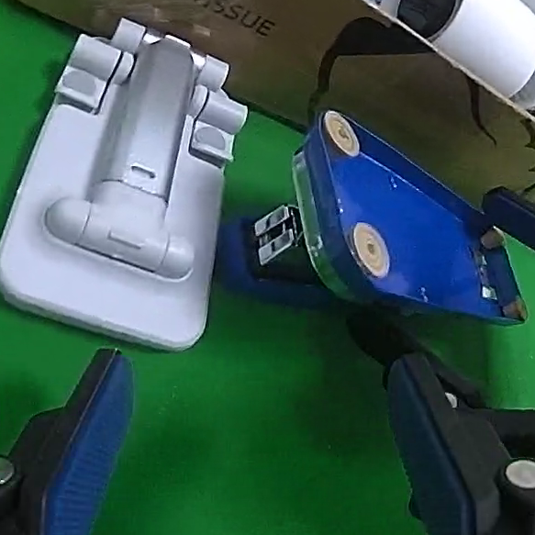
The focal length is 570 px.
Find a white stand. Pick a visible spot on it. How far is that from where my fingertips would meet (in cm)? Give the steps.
Where the fingertips would meet: at (254, 354), depth ≈ 13.1 cm
White stand: at (117, 202), depth ≈ 15.4 cm
Ahead = object depth - fingertip depth = 15.4 - 13.1 = 2.3 cm
Right of the fingertips ≈ -3.8 cm
Down from the fingertips ≈ -3.6 cm
Distance = √(ahead² + right² + down²) = √(2.3² + (-3.8)² + (-3.6)²) = 5.7 cm
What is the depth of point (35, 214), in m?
0.150
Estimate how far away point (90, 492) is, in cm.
8.4
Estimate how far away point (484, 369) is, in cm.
24.1
